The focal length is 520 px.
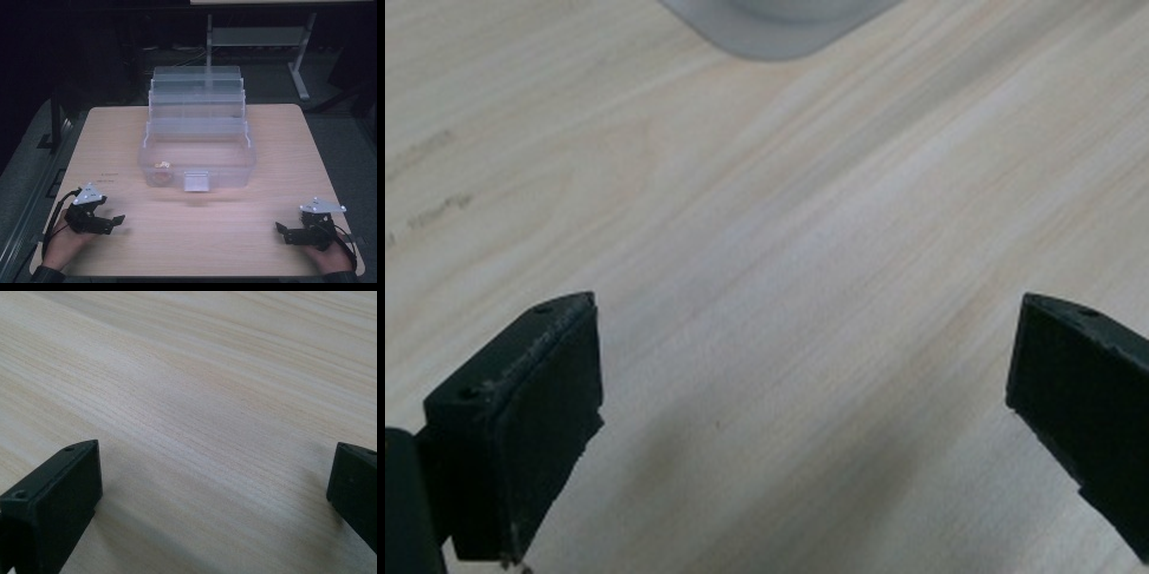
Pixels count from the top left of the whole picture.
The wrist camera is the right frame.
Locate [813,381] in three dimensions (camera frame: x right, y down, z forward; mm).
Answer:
(12, 24, 130)

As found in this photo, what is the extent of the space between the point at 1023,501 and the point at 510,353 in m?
0.113

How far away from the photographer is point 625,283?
140 mm

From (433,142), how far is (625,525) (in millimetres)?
130

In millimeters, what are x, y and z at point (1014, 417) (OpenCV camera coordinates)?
(61, 32, 128)

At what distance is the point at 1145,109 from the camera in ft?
0.580

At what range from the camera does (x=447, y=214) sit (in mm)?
148

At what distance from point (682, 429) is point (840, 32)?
150 mm

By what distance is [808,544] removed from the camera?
11.3 cm

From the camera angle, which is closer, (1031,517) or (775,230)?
(1031,517)

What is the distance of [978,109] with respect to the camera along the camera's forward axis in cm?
17.4

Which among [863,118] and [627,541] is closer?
[627,541]

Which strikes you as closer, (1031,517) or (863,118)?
(1031,517)

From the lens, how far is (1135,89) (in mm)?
181

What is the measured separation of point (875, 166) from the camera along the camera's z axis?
16.1 cm

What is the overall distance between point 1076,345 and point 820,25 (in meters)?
0.153

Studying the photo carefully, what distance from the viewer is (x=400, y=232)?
14.5cm
